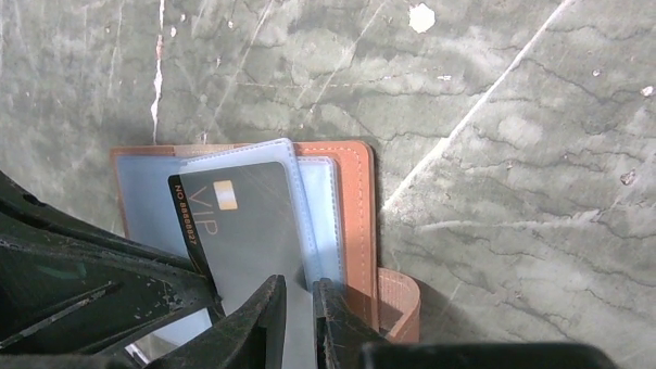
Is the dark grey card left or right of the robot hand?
I'd say left.

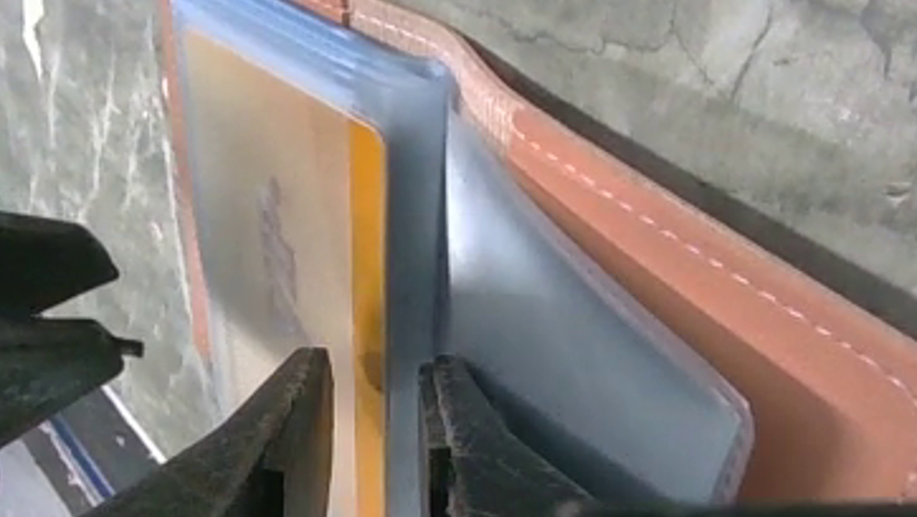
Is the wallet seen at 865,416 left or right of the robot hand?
I'd say right.

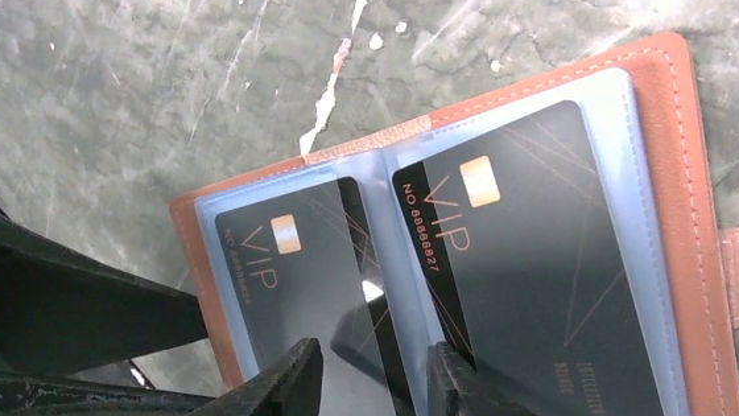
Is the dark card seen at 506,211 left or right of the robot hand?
I'd say right.

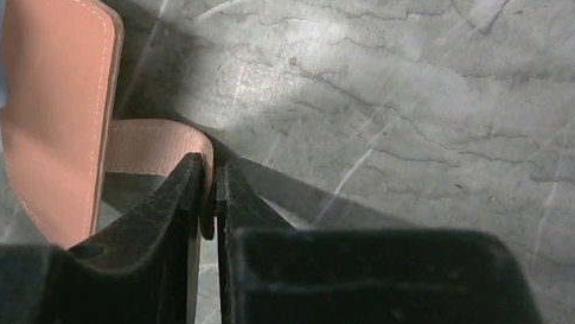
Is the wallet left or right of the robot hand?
I'd say left.

